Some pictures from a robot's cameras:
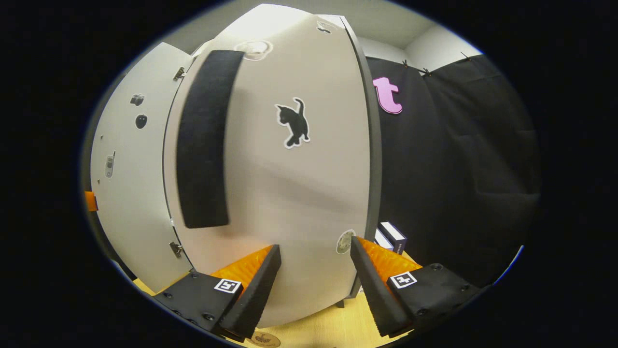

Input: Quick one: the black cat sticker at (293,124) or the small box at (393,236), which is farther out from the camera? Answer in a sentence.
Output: Out of the small box at (393,236) and the black cat sticker at (293,124), the one further from the camera is the small box.
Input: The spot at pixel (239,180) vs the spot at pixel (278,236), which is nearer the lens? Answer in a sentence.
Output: Of the spot at pixel (239,180) and the spot at pixel (278,236), the lower depth value goes to the spot at pixel (239,180).
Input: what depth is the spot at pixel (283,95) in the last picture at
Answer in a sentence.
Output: The spot at pixel (283,95) in the last picture lies at roughly 5.6in from the camera.
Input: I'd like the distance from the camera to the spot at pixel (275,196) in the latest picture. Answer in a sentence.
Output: The image puts the spot at pixel (275,196) in the latest picture at a depth of 6.0in.
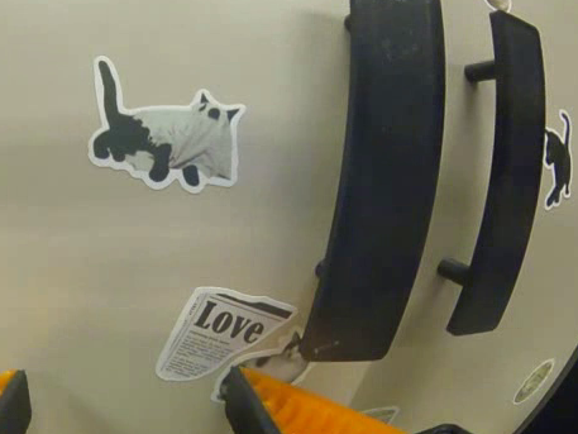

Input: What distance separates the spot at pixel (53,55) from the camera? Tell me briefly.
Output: The spot at pixel (53,55) sits 4.2in from the camera.
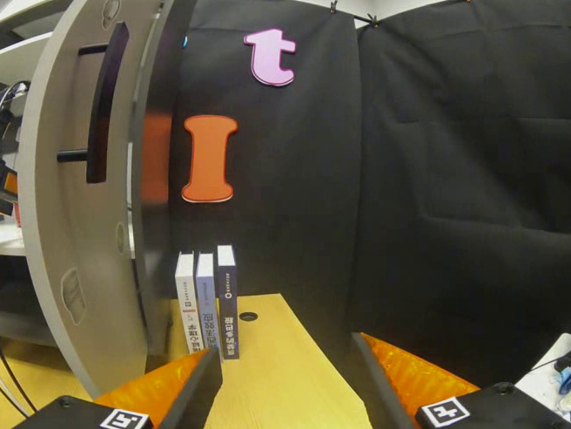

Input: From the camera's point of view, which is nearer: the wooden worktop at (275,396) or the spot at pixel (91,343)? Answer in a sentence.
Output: Comparing the wooden worktop at (275,396) and the spot at pixel (91,343), the smaller distance from the camera belongs to the spot at pixel (91,343).
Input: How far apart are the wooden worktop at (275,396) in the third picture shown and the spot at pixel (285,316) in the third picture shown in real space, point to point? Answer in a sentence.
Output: The actual distance between the wooden worktop at (275,396) in the third picture shown and the spot at pixel (285,316) in the third picture shown is close to 15.2in.
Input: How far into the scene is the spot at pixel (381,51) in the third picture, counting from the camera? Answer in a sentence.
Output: Along the camera's viewing axis, the spot at pixel (381,51) in the third picture is 35.2in out.
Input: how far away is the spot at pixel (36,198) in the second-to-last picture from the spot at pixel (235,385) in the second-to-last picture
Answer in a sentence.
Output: The 3D distance between the spot at pixel (235,385) in the second-to-last picture and the spot at pixel (36,198) in the second-to-last picture comes to 4.3in.
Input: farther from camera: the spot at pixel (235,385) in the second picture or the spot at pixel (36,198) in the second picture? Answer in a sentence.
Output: Of the spot at pixel (235,385) in the second picture and the spot at pixel (36,198) in the second picture, the one farther from the camera is the spot at pixel (235,385) in the second picture.
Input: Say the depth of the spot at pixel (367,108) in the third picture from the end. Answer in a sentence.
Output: Measured from the camera, the spot at pixel (367,108) in the third picture from the end is 8.5in away.
